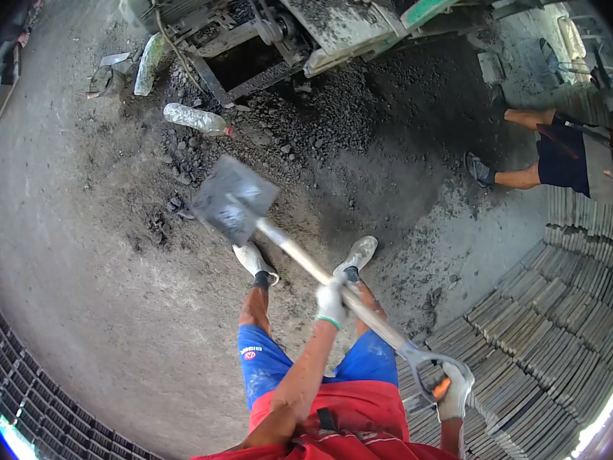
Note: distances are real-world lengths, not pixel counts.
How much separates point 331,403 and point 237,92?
0.966 meters

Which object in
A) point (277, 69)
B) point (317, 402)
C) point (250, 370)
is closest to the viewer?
point (317, 402)

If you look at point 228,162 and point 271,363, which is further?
point 228,162

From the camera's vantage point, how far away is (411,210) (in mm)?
1069

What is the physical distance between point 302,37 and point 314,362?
94.3 centimetres

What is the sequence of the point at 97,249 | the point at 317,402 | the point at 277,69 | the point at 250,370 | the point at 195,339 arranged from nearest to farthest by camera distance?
the point at 317,402
the point at 250,370
the point at 277,69
the point at 97,249
the point at 195,339

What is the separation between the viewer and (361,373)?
0.491 meters

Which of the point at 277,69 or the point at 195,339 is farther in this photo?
the point at 195,339

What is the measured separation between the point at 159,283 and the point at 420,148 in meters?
1.418

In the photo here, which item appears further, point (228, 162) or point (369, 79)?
point (369, 79)

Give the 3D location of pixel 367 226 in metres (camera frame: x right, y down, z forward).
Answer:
(0.279, -0.016, 1.056)

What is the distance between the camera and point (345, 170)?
983 mm

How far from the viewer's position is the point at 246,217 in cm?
75.2

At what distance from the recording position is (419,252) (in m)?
1.140

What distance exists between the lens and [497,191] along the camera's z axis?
3.750ft

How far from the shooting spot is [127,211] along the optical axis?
0.865 m

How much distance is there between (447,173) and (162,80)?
1438 mm

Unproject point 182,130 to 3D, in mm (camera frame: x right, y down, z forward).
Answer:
(-506, -410, 806)

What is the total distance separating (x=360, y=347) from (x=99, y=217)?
49.34 inches

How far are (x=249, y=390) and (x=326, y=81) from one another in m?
1.134

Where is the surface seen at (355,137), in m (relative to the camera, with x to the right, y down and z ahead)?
(0.210, -0.396, 0.940)

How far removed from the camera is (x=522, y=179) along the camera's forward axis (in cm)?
73.8

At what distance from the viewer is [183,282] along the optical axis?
39.29 inches
